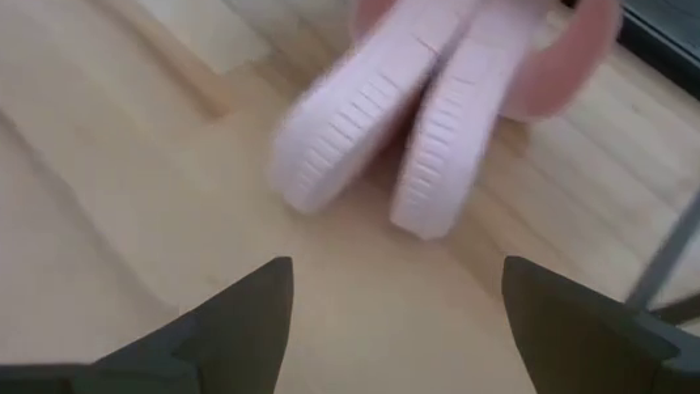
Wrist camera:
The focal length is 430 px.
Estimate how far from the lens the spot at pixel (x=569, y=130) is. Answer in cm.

27.9 cm

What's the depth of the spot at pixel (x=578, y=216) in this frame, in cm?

24.3 cm

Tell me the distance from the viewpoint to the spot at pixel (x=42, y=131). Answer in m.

0.200 m

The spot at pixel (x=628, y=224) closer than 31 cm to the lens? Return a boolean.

true

